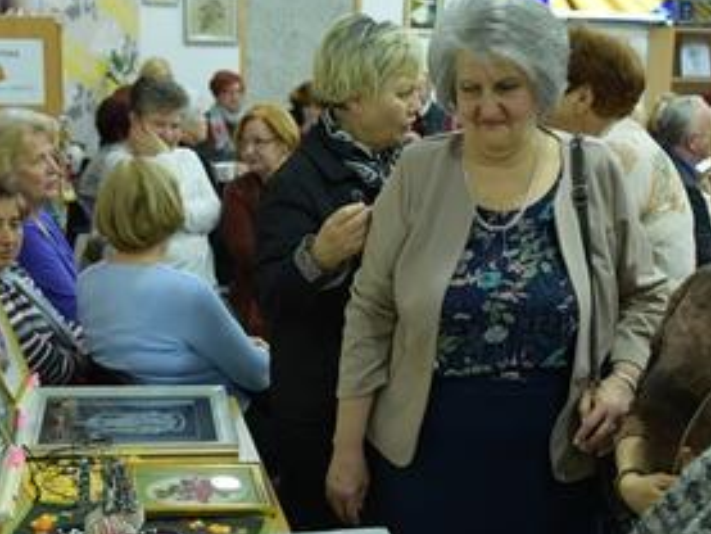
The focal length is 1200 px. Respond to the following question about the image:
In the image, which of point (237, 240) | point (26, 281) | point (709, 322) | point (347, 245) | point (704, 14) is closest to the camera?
point (709, 322)

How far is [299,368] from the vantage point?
7.95ft

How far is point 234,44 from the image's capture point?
9.42 m

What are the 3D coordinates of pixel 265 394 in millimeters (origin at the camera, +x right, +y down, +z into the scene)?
(-220, 311, 2934)

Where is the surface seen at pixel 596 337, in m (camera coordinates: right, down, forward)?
(0.42, 0.12, 2.08)

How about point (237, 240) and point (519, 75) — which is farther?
point (237, 240)

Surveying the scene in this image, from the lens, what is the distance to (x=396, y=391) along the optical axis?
2.13 m

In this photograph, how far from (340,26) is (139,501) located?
1.04 metres

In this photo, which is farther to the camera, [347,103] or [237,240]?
[237,240]

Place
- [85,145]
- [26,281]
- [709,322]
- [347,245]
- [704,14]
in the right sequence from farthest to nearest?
[704,14], [85,145], [26,281], [347,245], [709,322]

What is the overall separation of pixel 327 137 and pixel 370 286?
1.35ft

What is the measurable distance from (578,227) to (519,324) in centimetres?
20

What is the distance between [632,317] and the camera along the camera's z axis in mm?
2164

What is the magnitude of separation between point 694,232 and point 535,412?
134 cm

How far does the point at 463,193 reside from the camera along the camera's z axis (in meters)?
2.10

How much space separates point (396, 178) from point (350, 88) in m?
0.30

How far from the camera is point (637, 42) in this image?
9942 millimetres

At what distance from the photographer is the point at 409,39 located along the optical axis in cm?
242

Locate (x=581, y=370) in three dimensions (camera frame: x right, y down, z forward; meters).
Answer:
(0.39, 0.18, 2.07)

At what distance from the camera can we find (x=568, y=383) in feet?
6.84

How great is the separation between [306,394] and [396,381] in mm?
338

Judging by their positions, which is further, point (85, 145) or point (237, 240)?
point (85, 145)

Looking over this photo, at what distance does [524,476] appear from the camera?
212 cm
